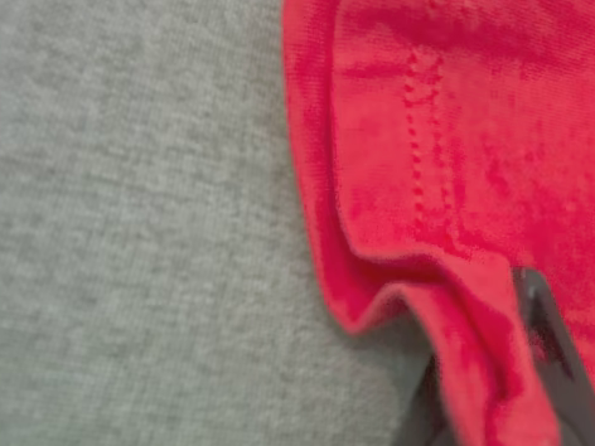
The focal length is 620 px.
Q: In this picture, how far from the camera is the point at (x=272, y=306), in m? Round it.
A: 0.08 m.
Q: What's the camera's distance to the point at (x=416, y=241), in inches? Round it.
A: 3 in.
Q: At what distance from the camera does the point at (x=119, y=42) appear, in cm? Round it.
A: 10 cm.
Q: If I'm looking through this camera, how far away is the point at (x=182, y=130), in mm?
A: 92 mm.
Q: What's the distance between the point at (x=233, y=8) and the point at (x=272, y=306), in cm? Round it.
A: 5 cm.
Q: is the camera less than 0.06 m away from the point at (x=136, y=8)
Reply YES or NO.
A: NO.
